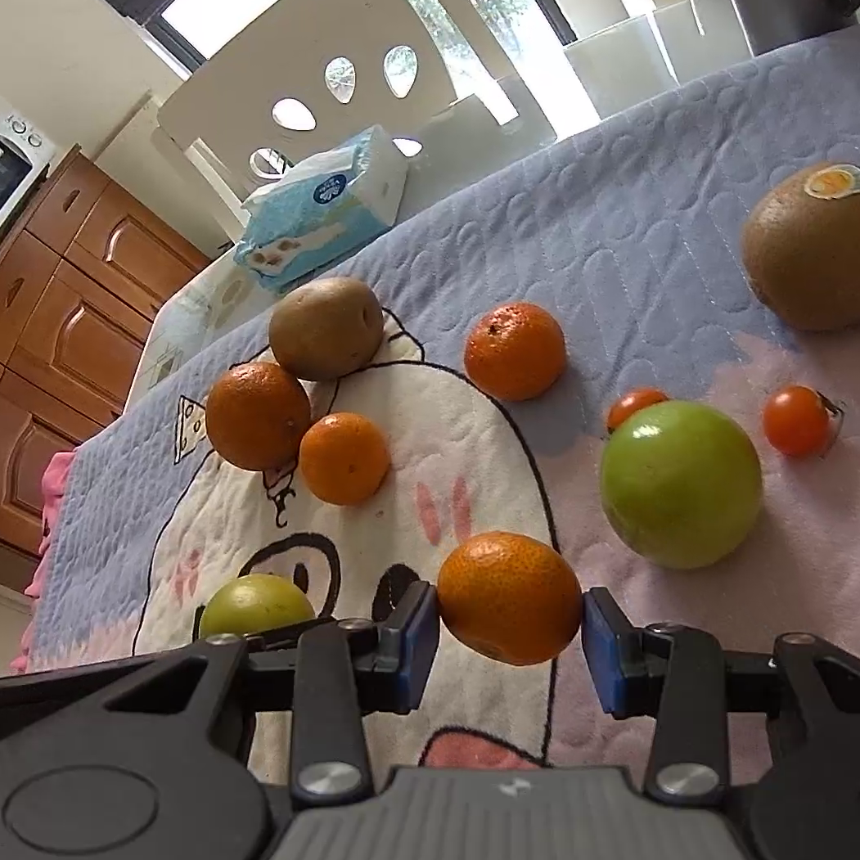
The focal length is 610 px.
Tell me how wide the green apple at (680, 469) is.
The green apple at (680, 469): about 4.6 cm.
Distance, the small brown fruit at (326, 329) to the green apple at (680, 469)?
Looks like 20.4 cm.
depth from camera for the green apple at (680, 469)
Around 15.8 cm.
